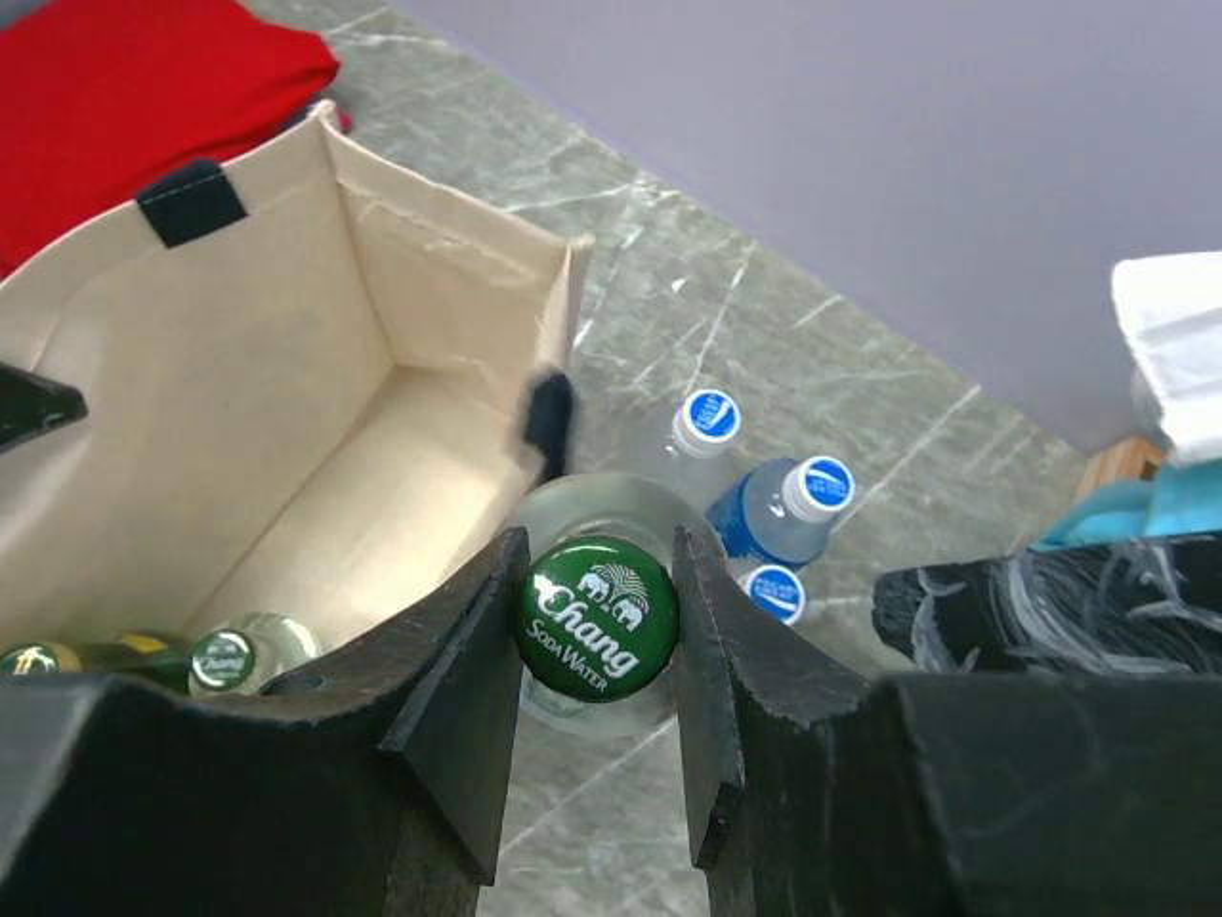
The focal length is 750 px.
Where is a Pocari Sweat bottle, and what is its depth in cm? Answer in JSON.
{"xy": [778, 514], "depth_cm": 40.5}
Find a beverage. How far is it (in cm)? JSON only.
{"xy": [676, 449], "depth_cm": 40.2}
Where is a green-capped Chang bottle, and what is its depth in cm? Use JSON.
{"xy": [155, 658], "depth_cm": 37.2}
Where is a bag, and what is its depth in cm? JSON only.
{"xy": [302, 335], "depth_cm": 43.2}
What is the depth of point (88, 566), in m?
0.358
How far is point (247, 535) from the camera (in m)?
0.499
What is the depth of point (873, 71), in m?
0.528
